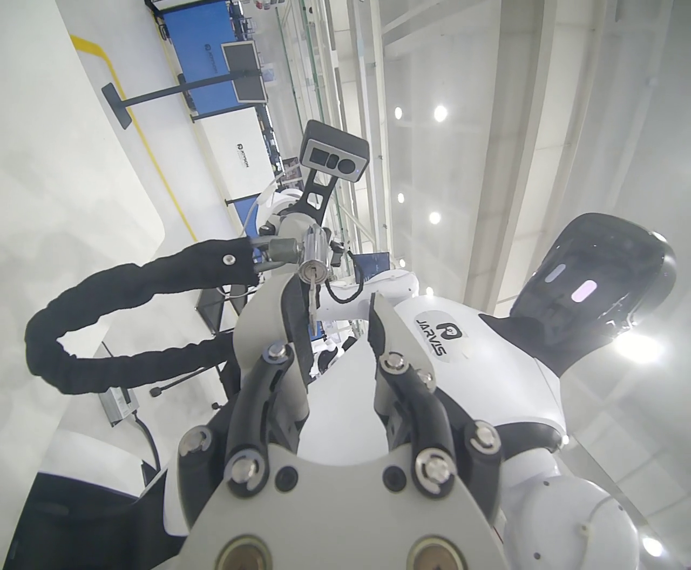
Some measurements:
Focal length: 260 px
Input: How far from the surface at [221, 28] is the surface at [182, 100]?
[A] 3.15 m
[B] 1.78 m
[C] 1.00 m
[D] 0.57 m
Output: C
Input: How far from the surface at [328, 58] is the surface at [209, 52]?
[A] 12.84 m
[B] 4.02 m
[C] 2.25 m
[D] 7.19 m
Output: C
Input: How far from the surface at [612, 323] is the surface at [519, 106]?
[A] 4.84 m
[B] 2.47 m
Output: A
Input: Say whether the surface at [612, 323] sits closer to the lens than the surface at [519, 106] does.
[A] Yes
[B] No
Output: A
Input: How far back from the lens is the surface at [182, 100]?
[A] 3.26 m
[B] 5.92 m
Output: A
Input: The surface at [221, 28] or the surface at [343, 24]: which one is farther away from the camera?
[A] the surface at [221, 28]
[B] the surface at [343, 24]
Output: B
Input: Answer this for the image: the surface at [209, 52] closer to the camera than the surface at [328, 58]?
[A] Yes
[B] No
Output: A
